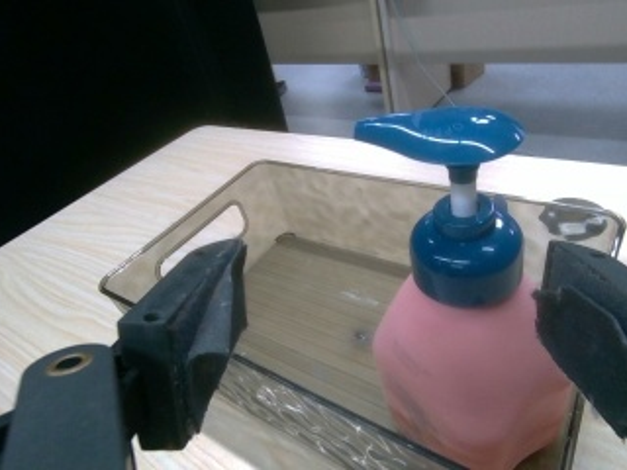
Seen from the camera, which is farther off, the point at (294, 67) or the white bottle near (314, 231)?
There isn't a white bottle in this view.
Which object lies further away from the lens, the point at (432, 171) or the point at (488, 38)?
the point at (488, 38)
